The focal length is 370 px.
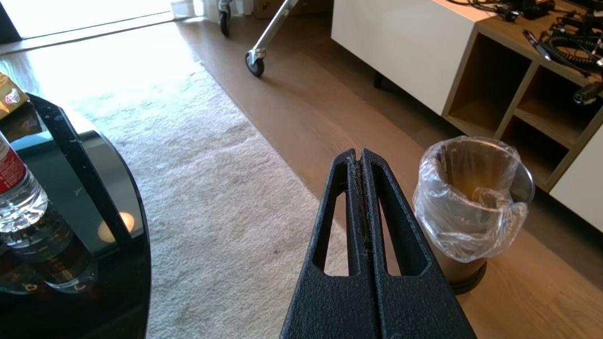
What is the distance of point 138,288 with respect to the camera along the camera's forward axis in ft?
1.26

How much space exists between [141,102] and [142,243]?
3.547ft

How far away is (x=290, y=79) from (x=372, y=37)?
36.8 centimetres

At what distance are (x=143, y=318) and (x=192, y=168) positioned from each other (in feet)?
2.65

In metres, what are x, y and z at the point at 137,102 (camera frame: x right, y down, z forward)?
(-0.579, -0.237, 1.374)

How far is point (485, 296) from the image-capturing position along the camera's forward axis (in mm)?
850

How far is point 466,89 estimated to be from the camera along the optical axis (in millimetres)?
1104

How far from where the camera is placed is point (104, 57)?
159.1 centimetres

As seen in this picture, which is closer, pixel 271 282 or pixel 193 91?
pixel 271 282

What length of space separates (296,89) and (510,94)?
2.485ft

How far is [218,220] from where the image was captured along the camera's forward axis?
3.288ft

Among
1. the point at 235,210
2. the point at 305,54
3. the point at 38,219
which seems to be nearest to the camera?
the point at 38,219

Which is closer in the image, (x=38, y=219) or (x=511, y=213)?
(x=38, y=219)

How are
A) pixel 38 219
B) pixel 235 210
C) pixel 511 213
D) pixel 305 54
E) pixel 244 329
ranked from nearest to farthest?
pixel 38 219
pixel 511 213
pixel 244 329
pixel 235 210
pixel 305 54

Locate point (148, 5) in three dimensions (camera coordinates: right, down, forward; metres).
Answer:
(-0.731, -0.785, 1.869)

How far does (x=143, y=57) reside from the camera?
63.00 inches

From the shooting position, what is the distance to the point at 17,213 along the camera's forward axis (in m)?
0.41

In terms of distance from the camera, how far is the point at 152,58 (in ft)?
5.23

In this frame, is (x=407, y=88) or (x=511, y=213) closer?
(x=511, y=213)

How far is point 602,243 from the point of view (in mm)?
957

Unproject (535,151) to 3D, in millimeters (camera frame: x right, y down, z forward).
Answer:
(650, -49, 991)

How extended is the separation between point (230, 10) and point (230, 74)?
0.46 m

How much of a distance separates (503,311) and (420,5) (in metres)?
0.86
